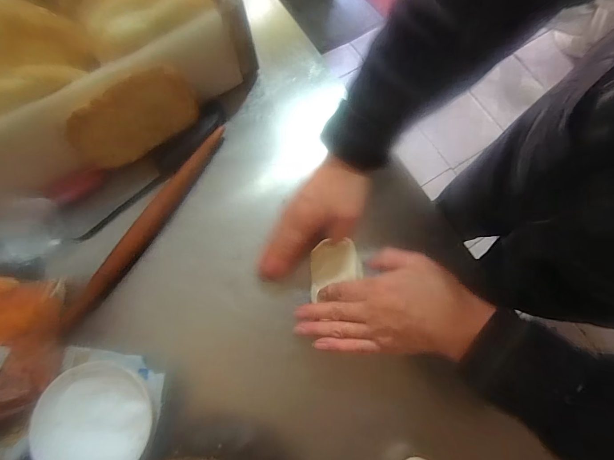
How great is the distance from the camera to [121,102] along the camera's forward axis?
35.9 centimetres

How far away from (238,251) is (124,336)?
17.7 cm

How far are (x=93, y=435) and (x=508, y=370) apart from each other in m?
0.42

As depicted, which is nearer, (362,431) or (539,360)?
(539,360)

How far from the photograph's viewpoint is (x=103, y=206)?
0.42 meters

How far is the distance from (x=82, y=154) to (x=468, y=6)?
429mm

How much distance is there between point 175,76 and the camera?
369 mm

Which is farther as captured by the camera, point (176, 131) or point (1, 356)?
point (176, 131)

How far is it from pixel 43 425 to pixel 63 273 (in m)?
0.17

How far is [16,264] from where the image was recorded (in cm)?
39.4

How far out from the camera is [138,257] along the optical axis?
426 mm

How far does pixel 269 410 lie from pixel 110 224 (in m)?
0.32

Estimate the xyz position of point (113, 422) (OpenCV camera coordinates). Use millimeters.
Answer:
(-208, 207, 341)

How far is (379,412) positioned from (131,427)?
11.65 inches

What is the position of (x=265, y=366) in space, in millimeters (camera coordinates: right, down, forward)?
(-56, 186, 431)

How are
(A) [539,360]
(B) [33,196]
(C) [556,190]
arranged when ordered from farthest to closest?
1. (B) [33,196]
2. (C) [556,190]
3. (A) [539,360]

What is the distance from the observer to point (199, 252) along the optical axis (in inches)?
17.86

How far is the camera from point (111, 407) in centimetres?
34.6

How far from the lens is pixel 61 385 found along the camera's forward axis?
335 mm

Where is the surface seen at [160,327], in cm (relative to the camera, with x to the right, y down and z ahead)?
(-19.0, 12.6, 41.4)

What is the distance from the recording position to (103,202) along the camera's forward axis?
0.42 m

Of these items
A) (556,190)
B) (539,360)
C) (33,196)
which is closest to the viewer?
(539,360)

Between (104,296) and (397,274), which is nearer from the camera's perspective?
(397,274)
